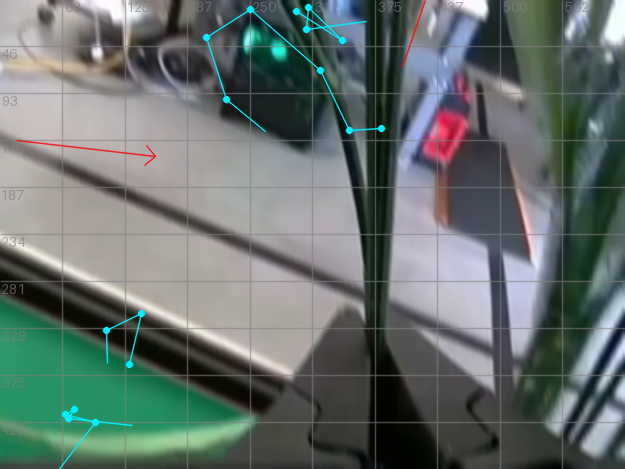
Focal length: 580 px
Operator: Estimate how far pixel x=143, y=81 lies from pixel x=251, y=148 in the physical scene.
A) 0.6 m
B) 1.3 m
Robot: A
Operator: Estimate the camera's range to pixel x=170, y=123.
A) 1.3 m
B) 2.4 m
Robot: B
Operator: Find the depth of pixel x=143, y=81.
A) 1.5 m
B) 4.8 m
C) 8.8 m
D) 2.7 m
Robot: D
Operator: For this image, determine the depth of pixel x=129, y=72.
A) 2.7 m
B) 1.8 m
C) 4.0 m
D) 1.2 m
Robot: A
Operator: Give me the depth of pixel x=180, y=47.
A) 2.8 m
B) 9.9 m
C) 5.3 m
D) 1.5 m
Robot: A
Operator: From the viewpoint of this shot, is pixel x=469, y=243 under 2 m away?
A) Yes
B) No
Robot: B
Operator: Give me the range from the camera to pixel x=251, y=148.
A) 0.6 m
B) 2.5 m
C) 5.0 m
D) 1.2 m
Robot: B
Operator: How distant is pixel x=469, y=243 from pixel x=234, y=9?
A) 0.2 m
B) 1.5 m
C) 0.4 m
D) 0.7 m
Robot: B
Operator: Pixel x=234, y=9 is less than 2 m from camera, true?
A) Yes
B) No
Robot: B
